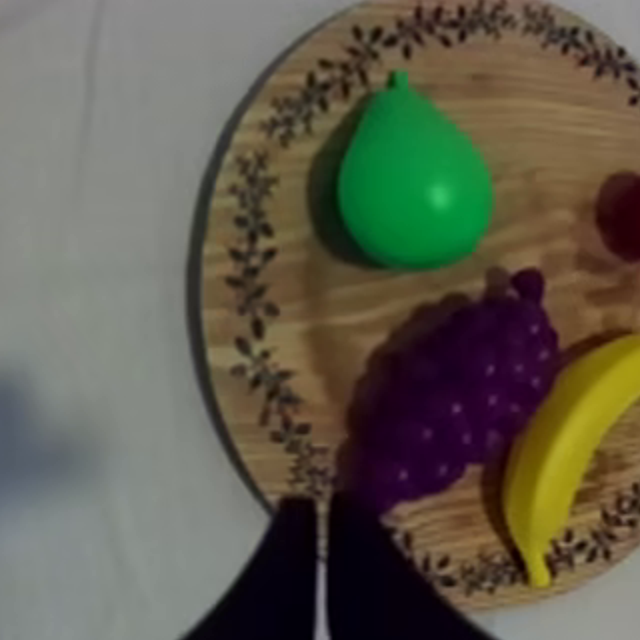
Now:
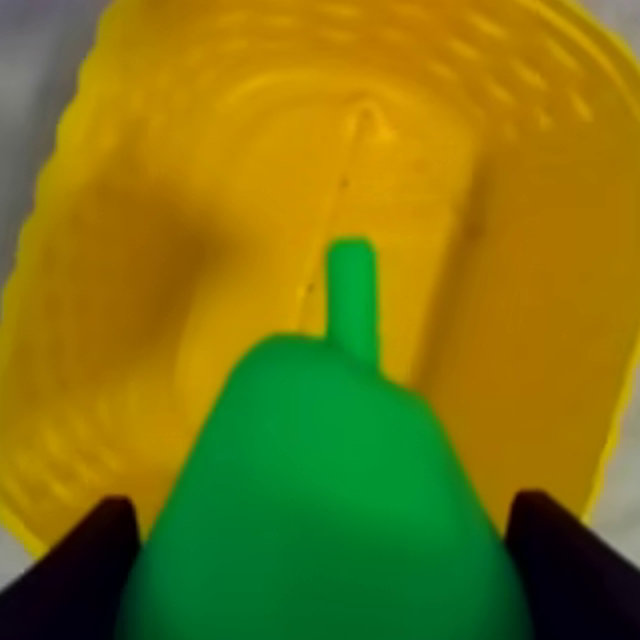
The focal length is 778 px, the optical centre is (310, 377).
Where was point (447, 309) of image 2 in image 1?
out of view
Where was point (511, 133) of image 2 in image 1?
out of view
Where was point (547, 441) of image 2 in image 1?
out of view
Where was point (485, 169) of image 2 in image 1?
out of view
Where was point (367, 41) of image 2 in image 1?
out of view
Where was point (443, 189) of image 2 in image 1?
out of view
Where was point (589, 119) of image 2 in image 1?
out of view
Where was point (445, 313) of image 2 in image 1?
out of view
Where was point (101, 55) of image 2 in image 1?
out of view
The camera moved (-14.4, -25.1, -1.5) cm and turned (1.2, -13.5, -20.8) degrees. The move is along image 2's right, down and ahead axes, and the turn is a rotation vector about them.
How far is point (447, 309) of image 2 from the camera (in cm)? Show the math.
Same point in image 1: out of view, so can't triangulate
Depth ≈ 32.8 cm
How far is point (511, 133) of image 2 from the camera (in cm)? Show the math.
Same point in image 1: out of view, so can't triangulate
Depth ≈ 29.4 cm
